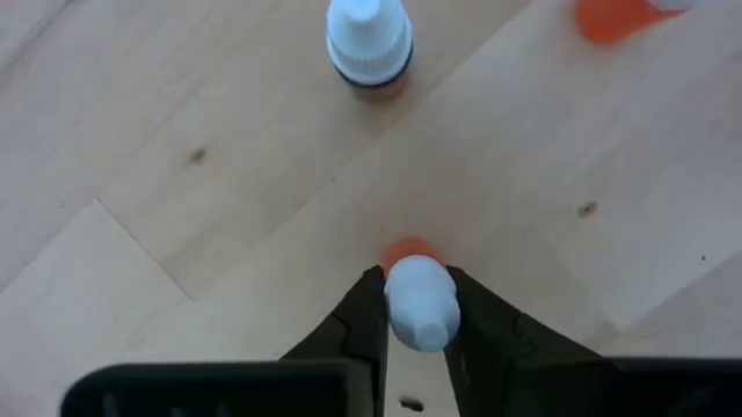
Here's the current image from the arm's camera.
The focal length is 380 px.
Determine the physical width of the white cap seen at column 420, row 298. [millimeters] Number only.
15

